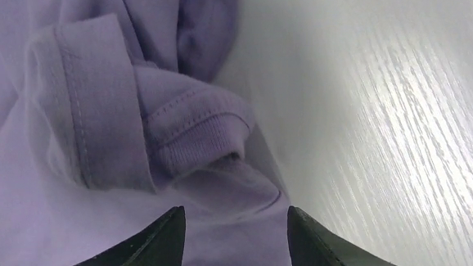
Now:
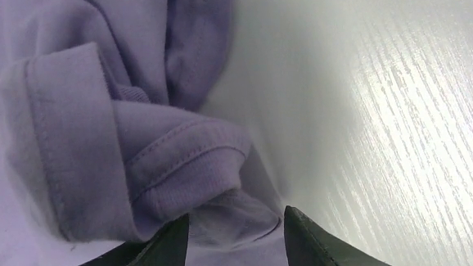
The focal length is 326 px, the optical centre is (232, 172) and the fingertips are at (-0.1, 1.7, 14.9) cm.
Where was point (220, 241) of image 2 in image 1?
[223, 213]
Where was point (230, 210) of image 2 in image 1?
[233, 179]
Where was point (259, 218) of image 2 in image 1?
[260, 190]
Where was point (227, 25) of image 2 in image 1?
[234, 9]
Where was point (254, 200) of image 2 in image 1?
[256, 172]
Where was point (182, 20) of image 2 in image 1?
[194, 2]
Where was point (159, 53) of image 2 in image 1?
[171, 30]
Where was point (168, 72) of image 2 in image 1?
[179, 49]
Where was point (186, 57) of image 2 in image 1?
[197, 36]
